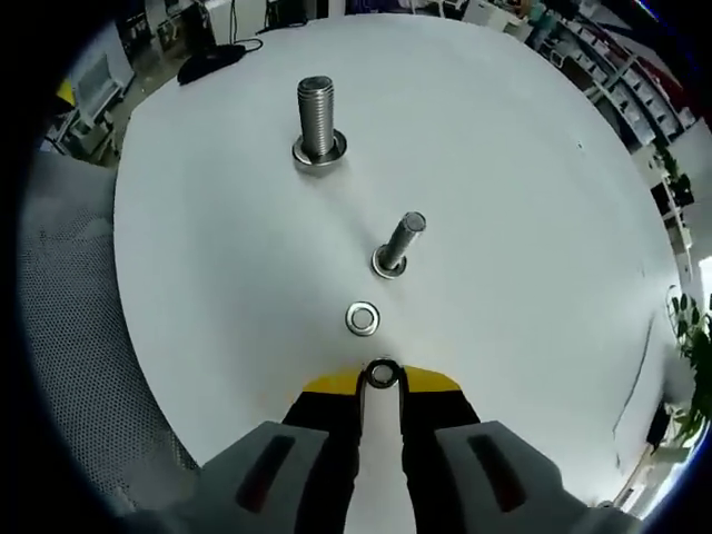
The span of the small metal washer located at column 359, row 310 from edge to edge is 19mm.
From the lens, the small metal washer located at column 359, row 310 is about 131mm away.
